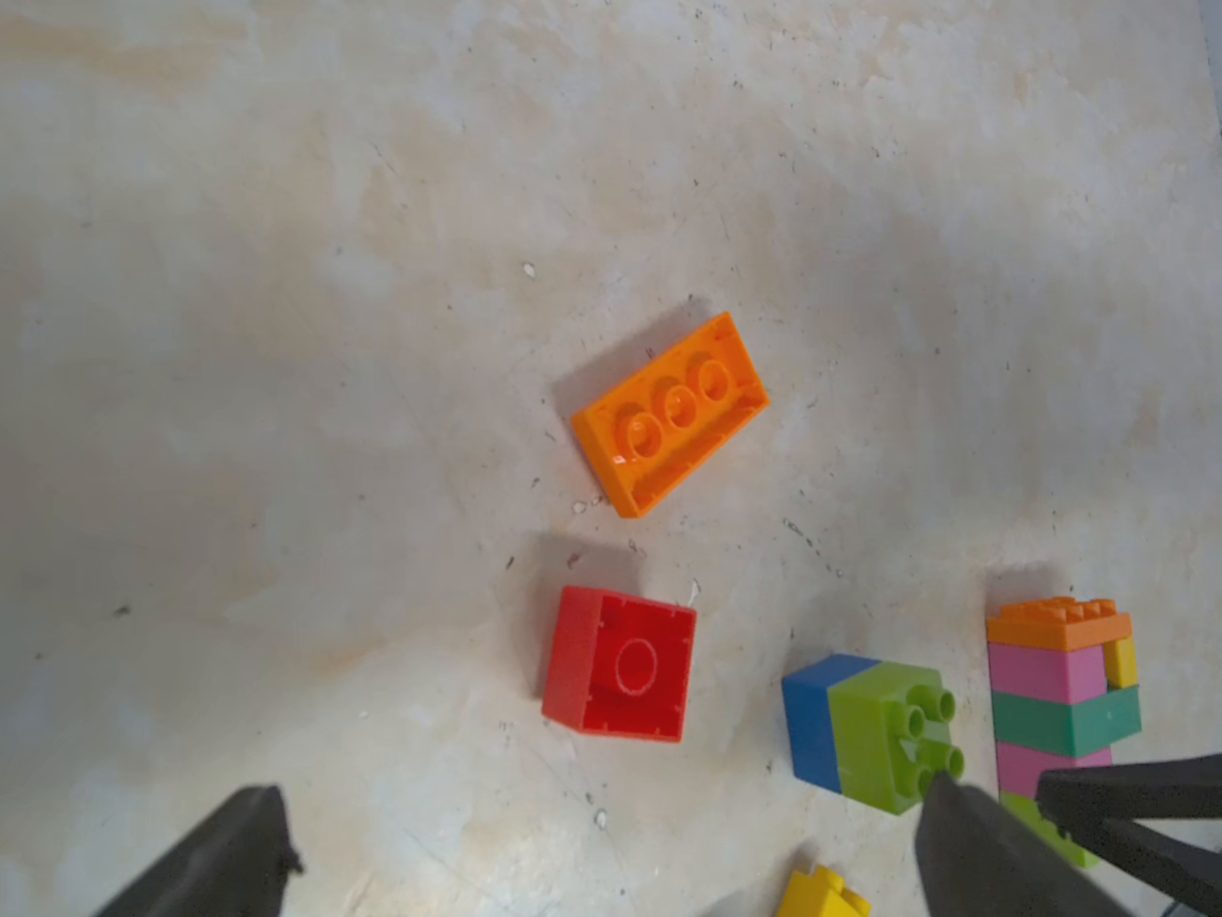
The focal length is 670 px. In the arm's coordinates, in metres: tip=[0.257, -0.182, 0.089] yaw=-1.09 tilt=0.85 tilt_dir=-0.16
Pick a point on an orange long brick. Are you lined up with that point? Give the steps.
Orange long brick: at (667, 409)
Where the gripper would land if lowered vertically: (408, 708)
Gap right in the picture ≈ 0.067 m
Gap up in the picture ≈ 0.071 m
Picture right, in the arm's axes = (cos(yaw), sin(yaw)) = (cos(-1.09), sin(-1.09)) = (0.462, -0.887)
Picture up, in the arm's axes = (-sin(yaw), cos(yaw)) = (0.887, 0.462)
Move = gap right · picture right + gap up · picture up = 0.067 · (0.462, -0.887) + 0.071 · (0.887, 0.462) = (0.094, -0.027) m
Target = tip + move = (0.257, -0.182) + (0.094, -0.027) = (0.351, -0.209) m
Distance to move = √(0.094² + (-0.027)²) = 0.098 m
Lined up (within 0.02 m)? 0.098 ≥ 0.02, so no
